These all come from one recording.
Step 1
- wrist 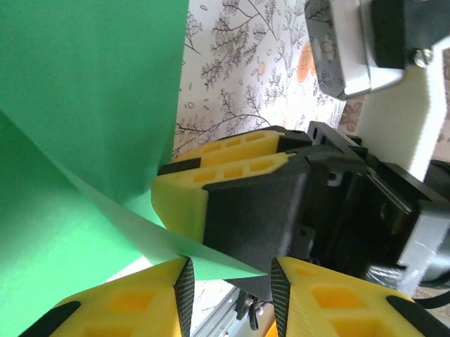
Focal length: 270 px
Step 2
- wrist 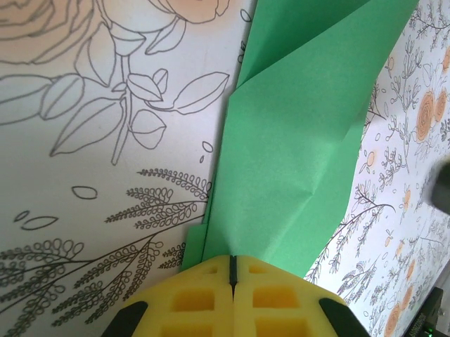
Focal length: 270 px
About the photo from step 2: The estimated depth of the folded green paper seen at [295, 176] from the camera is 9.5cm.
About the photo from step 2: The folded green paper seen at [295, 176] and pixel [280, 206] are 1.2cm apart.
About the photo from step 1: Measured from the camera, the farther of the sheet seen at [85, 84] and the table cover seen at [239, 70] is the table cover.
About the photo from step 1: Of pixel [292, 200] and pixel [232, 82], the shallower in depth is pixel [292, 200].
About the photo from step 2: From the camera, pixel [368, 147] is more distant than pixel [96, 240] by 9.0cm.
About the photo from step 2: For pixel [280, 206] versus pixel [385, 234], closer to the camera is pixel [280, 206].
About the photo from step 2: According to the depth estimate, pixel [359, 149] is 13.8cm from the camera.
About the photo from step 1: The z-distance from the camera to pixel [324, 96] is 38.8cm.
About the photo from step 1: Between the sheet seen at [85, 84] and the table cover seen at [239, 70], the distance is 10.2cm.
